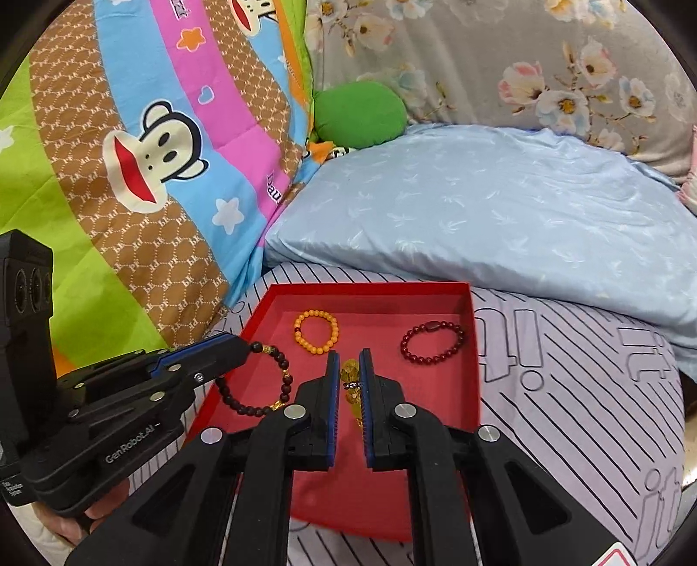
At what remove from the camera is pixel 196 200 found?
35.7 cm

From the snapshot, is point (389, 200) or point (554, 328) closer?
point (554, 328)

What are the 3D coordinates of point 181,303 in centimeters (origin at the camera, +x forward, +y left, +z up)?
(33.1, 23.9, -1.4)

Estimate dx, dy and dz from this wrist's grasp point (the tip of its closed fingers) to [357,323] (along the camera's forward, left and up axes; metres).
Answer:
(0.190, -0.009, 0.000)

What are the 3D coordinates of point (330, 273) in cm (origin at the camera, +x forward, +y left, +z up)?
(40.3, 2.9, 3.0)

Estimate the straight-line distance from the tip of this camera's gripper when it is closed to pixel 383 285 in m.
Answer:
0.175

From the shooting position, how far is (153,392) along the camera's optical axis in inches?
3.38

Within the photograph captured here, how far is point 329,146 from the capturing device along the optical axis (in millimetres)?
748

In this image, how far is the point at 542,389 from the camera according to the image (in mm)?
199

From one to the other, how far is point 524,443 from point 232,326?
1.267ft

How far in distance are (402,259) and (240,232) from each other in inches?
10.80

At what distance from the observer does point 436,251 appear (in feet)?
1.100

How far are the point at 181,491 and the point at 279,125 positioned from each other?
0.634m

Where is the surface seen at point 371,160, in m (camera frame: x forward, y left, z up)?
(0.678, -0.060, 0.365)

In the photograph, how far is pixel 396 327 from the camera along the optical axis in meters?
0.302

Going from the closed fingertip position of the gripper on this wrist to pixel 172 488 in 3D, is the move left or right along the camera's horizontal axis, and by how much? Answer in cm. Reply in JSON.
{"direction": "left", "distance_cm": 4.7}

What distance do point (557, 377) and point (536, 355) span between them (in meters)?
0.035

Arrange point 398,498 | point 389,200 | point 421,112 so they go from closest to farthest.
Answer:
point 398,498 < point 389,200 < point 421,112

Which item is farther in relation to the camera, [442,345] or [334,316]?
[334,316]

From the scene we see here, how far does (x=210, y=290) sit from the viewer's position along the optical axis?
37.9cm

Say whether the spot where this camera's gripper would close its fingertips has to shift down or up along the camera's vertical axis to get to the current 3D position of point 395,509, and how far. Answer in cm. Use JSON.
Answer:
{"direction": "down", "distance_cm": 13.4}

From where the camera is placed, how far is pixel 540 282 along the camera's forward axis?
0.875 ft

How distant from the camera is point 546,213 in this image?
34.8 centimetres

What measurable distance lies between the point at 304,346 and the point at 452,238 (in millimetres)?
240

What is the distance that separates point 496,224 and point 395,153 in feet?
1.494

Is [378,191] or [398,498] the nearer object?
[398,498]

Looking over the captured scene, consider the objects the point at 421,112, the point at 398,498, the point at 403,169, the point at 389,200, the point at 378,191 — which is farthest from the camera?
the point at 421,112
